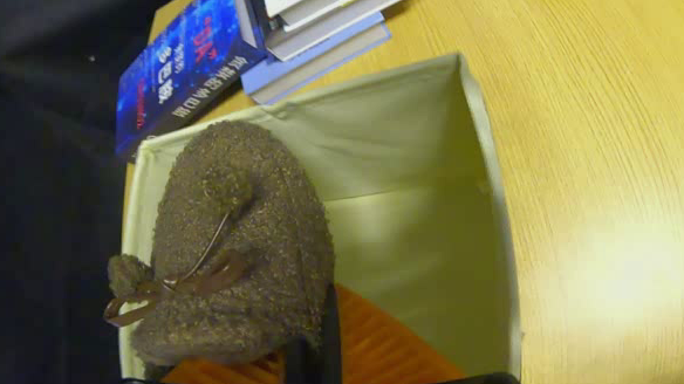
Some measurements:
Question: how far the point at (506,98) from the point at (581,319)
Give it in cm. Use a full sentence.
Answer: In the real scene, the point at (506,98) and the point at (581,319) are separated by 21.8 centimeters, point to point.

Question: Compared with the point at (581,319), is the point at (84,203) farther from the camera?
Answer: Yes

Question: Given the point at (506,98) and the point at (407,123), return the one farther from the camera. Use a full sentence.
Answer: Of the pair the point at (506,98) and the point at (407,123), the one farther out is the point at (506,98).

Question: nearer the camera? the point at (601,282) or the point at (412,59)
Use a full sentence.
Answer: Depth-wise, of the point at (601,282) and the point at (412,59), the nearer is the point at (601,282).

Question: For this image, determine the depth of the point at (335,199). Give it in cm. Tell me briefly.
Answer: The depth of the point at (335,199) is 34.2 centimeters.

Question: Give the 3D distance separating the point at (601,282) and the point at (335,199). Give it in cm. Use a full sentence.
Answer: As the crow flies, the point at (601,282) to the point at (335,199) is 24.0 centimeters.

